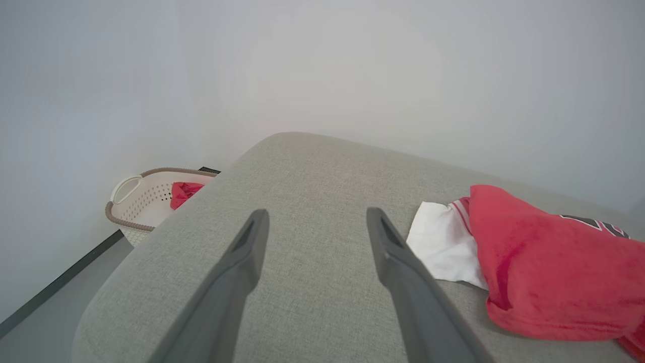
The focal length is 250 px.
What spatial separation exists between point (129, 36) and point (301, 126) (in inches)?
18.53

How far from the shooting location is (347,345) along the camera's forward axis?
0.718 feet

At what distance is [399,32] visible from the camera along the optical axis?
55.6 centimetres

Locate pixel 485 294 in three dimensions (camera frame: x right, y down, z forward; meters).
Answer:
(0.173, 0.127, 0.256)

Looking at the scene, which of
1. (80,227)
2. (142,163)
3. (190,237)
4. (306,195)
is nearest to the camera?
(190,237)

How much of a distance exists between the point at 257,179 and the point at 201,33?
21.08 inches

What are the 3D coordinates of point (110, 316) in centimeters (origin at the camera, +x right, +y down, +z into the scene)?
(-20.4, 13.7, 22.9)

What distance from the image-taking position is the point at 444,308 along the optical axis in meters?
0.061

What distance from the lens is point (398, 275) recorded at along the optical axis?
0.074 meters

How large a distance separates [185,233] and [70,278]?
0.514 metres

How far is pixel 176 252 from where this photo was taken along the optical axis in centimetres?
27.9

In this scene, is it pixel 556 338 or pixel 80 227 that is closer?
pixel 556 338

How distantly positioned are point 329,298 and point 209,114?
2.507 feet

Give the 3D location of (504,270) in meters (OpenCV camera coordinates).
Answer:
(0.184, 0.097, 0.242)

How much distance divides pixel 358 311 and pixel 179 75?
806 mm

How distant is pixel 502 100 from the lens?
580mm

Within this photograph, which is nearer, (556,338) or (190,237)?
(556,338)

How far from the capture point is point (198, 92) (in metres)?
0.786

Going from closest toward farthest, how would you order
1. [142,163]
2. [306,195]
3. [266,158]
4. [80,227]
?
[306,195], [266,158], [80,227], [142,163]

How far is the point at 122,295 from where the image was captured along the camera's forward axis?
24.3 centimetres

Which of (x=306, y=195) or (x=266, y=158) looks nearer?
(x=306, y=195)

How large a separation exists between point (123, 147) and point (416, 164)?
704 millimetres

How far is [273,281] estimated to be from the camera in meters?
0.258
